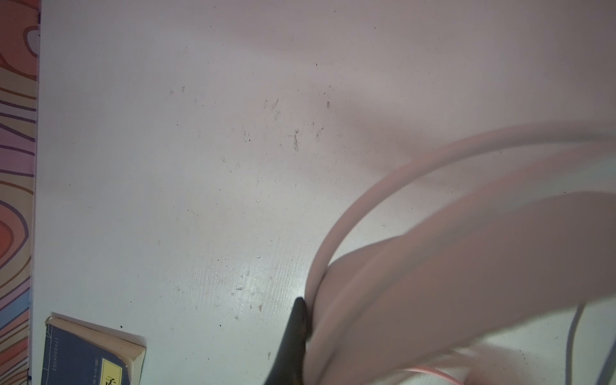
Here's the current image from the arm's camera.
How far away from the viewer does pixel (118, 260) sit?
0.276 metres
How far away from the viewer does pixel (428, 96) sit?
0.232 metres
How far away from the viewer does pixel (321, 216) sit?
0.255 metres
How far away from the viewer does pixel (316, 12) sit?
0.227 metres
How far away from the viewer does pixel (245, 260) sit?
0.267 metres
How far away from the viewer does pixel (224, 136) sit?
0.248 metres
